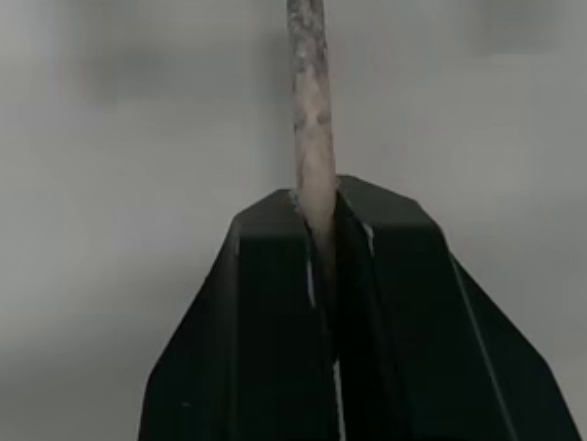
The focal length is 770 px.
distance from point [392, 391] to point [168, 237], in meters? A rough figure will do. 0.06
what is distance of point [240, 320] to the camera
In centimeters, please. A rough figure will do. 7
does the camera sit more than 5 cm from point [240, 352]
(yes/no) yes
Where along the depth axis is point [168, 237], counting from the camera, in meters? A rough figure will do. 0.11
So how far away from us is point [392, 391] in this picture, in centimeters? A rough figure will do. 6
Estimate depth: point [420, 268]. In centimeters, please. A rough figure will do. 7
